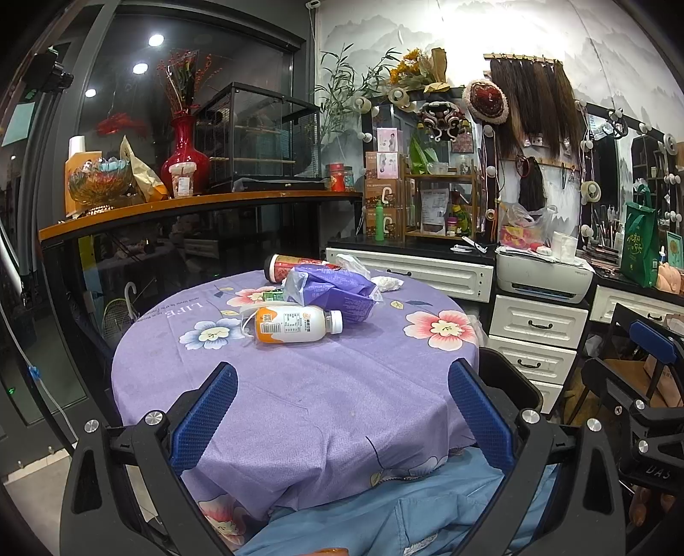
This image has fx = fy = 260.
[request] Do you know how wide the purple package is?
(A) 2 inches
(B) 4 inches
(C) 7 inches
(D) 3 inches
[reply] D
[request] What size is the purple package along its longest edge?
(A) 4 inches
(B) 3 inches
(C) 6 inches
[reply] C
[request] What's the distance from my viewpoint to the purple flowered cloth @ x=307, y=418?
(A) 17 inches
(B) 10 inches
[reply] B
[request] When you look at this picture and think about how far things are from the camera, which would you say is nearer, the purple package or the red vase?
(A) the purple package
(B) the red vase
[reply] A
